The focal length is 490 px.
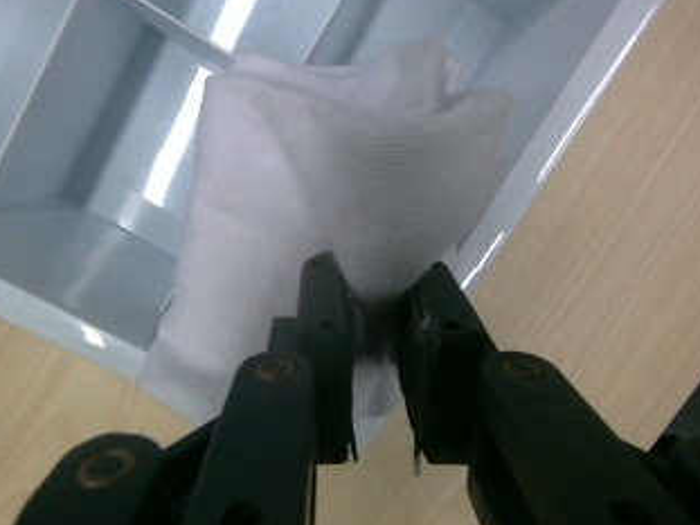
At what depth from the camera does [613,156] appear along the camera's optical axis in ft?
0.707

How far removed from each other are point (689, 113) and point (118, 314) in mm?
239

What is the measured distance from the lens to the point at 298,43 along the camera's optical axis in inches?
7.27

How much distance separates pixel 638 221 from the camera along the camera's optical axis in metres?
0.223

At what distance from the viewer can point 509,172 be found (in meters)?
0.124

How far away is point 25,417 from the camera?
205mm

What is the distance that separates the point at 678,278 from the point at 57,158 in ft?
0.869

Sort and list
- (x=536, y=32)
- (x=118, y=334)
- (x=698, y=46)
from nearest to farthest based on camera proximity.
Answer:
(x=118, y=334)
(x=536, y=32)
(x=698, y=46)

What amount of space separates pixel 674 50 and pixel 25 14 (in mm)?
257

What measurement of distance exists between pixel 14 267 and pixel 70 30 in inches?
2.58

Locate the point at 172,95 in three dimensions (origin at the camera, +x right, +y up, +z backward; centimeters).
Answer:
(-6.9, 6.4, -18.4)

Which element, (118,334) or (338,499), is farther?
(338,499)

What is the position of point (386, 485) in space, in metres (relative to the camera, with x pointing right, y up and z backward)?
(0.017, -0.107, -0.236)

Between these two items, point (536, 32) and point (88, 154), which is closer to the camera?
point (536, 32)

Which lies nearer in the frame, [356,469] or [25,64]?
[25,64]

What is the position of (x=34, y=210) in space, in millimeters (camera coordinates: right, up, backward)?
(-106, 17, -158)

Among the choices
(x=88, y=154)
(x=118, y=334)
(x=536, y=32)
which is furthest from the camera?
(x=88, y=154)

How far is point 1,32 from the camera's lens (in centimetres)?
17.1

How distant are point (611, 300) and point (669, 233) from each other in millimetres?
39

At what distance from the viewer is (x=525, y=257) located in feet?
0.722

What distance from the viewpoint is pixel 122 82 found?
17.8 centimetres

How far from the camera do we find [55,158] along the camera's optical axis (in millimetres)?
161

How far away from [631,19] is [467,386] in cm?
10.1
